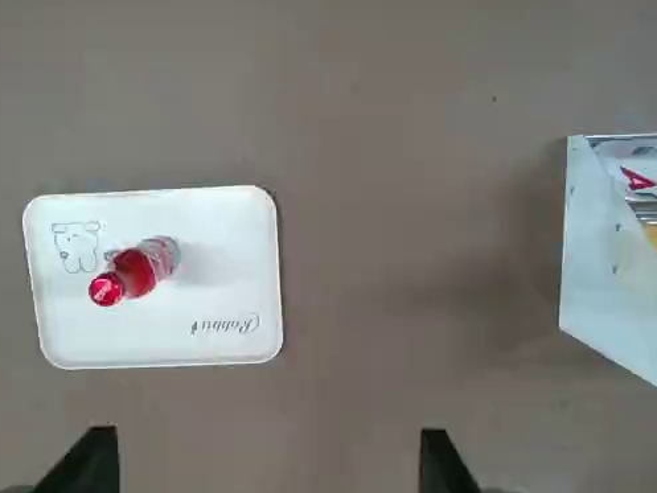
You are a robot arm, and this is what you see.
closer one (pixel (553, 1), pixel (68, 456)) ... pixel (68, 456)
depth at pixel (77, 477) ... 4.3 inches
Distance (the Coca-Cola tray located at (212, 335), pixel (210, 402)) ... 3.7 inches
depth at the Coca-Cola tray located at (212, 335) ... 25.1 inches
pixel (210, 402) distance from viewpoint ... 25.7 inches
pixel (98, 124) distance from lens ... 23.5 inches
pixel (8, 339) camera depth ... 24.8 inches
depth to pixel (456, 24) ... 23.7 inches
